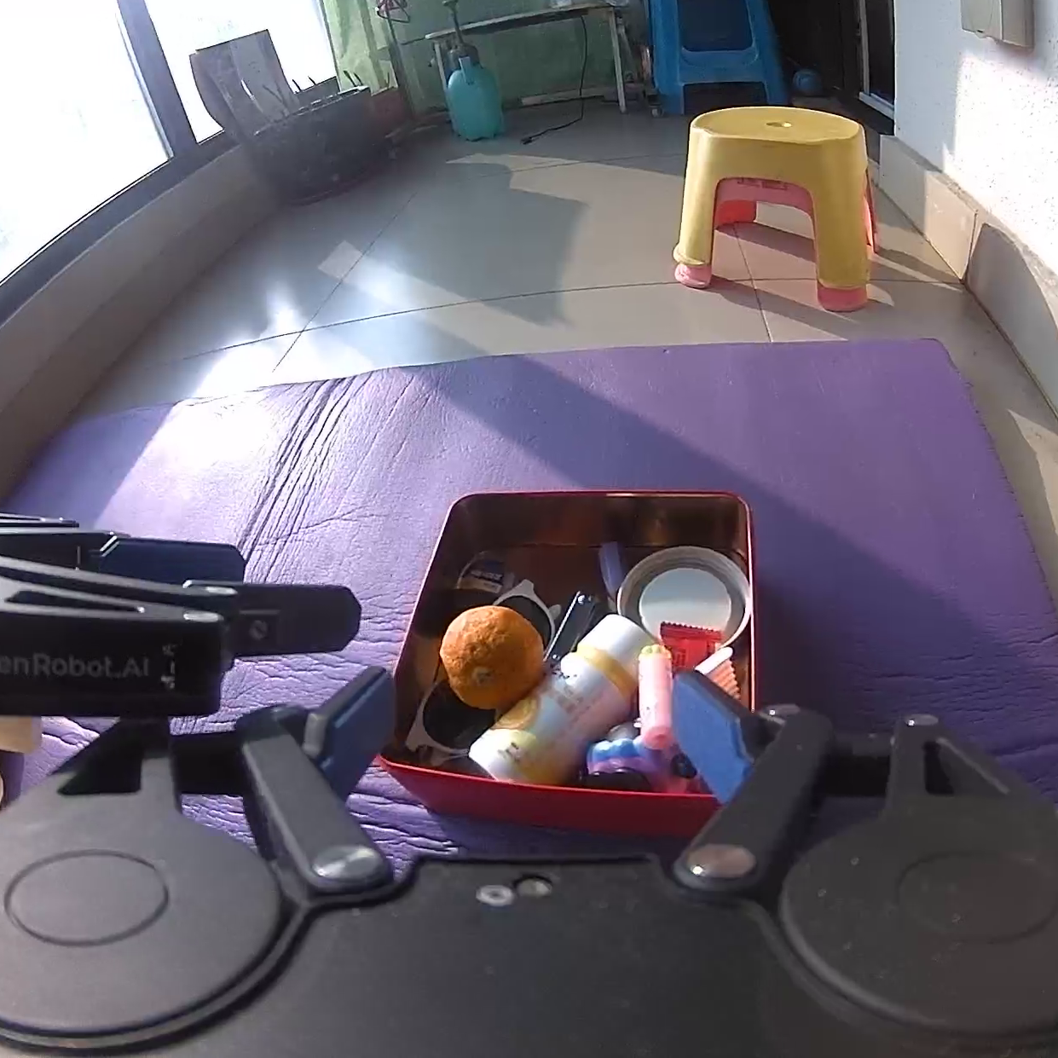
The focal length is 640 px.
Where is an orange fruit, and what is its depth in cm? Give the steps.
Pixel: (490, 648)
Endpoints: (469, 609), (515, 701)
Size in the image = √((515 − 469)² + (701 − 609)²) = 103 px
Actual size ≈ 5.2 cm
Distance = focal length × actual size / size in the image = 640 × 5.2 / 103 = 32.3 cm
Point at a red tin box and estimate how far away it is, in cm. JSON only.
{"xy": [547, 536], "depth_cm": 41.9}
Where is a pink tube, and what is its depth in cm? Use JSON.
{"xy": [656, 667], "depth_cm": 29.8}
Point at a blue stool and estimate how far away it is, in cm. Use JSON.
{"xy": [713, 32], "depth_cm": 118.8}
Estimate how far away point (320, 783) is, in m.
0.070
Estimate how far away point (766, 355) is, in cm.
53.9
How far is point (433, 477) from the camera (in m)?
0.515
